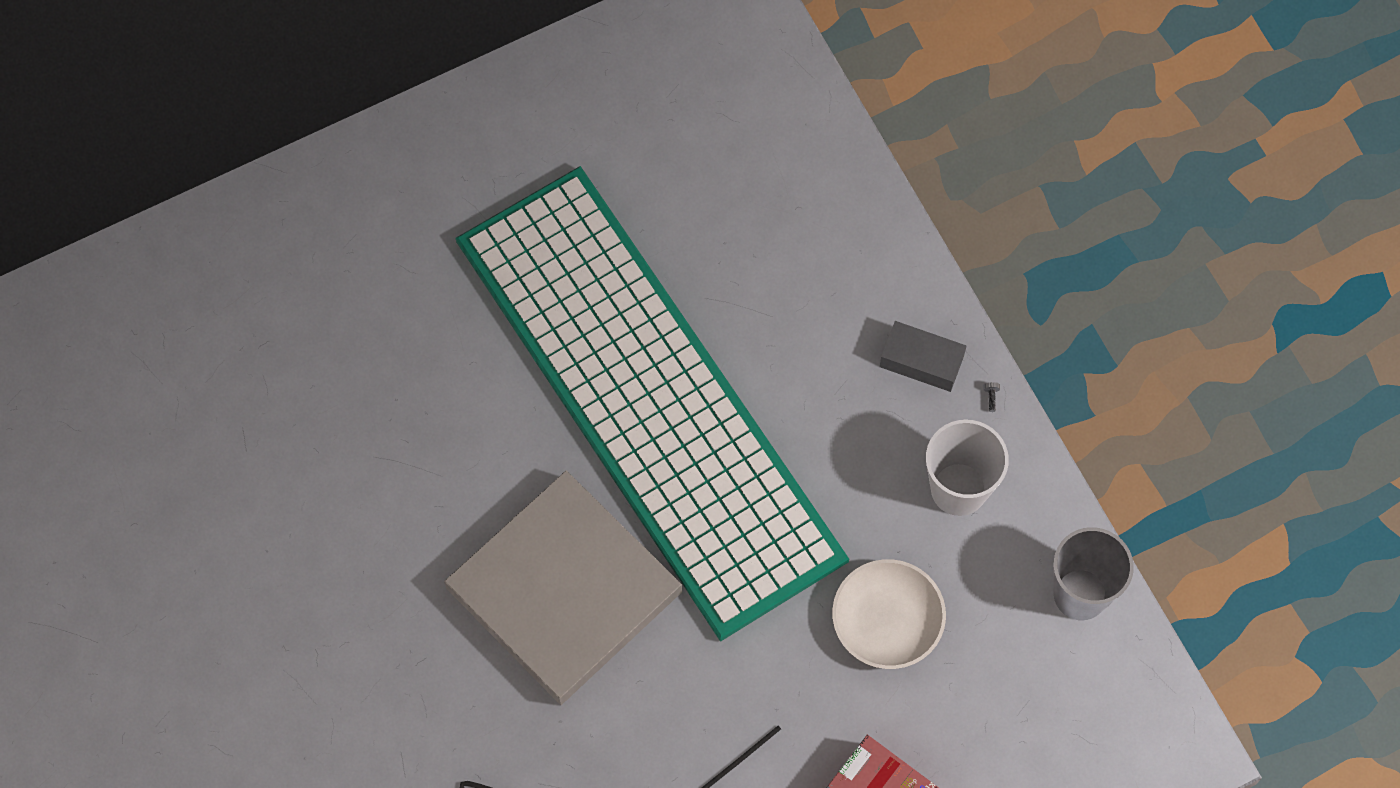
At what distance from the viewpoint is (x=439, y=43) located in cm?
252.1

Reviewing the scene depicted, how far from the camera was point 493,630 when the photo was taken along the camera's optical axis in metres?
2.371

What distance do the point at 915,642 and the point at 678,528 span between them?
0.222m

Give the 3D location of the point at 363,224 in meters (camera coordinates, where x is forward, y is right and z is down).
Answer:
(2.524, -0.300, -0.151)

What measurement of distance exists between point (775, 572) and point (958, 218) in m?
0.988

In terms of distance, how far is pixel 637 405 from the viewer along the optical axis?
2.447 meters

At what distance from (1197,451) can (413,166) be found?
107.5cm

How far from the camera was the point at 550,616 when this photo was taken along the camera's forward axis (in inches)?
93.48

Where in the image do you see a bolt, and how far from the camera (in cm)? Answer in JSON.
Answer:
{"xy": [992, 390], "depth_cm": 246.0}

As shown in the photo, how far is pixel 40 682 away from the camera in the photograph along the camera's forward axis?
238.1 cm

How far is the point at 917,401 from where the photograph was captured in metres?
2.466

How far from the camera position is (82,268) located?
8.234 feet

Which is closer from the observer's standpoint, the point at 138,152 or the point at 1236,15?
the point at 138,152

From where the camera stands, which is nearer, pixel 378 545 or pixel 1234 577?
pixel 378 545

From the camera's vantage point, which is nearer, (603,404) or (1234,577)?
(603,404)

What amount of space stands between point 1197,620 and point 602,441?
37.54 inches

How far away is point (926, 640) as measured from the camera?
238.1 cm

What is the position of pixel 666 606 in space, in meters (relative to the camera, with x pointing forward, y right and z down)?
(2.401, -0.028, 0.180)

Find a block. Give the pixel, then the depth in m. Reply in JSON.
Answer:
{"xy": [922, 356], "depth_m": 2.453}
